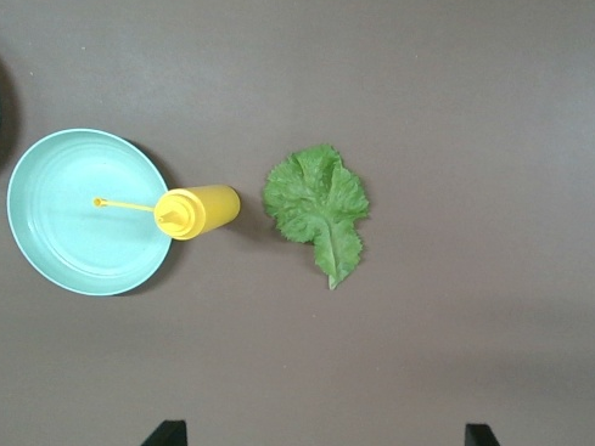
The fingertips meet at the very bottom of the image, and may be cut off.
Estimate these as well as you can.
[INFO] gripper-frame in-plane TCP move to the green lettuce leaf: 0.04 m to the left, 0.09 m up.
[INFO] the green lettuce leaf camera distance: 0.56 m.
